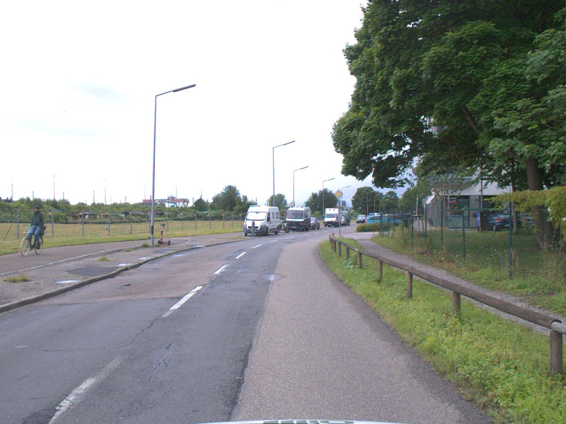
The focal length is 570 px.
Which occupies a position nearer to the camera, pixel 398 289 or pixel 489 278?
pixel 398 289

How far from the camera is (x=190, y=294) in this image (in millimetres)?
11137

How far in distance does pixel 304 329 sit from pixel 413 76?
12036 mm

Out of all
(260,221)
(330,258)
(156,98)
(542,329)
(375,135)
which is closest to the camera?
(542,329)

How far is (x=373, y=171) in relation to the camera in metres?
25.2

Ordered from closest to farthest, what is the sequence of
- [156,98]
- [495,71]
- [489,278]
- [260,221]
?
1. [489,278]
2. [495,71]
3. [156,98]
4. [260,221]

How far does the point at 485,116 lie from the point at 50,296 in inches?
483

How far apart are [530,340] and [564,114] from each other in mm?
8992

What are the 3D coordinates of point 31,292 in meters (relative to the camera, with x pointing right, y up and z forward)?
(-5.65, -1.71, 12.79)

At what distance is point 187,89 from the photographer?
32.8m

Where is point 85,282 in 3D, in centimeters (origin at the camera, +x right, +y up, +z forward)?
(-513, -174, 1484)

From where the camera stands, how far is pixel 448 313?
7787mm

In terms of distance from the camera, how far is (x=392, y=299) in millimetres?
9380

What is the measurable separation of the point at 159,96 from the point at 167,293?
2313 cm

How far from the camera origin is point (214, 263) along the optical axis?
1955 cm

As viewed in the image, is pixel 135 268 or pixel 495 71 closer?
pixel 495 71

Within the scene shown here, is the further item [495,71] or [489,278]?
[495,71]

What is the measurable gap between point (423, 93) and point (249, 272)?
32.1 ft

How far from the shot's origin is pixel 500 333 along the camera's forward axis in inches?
262

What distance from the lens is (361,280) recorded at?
12.5 meters

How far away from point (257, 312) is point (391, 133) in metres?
13.6

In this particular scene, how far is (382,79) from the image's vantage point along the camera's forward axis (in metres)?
19.9

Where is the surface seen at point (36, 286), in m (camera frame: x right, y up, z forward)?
(-5.95, -1.72, 13.74)
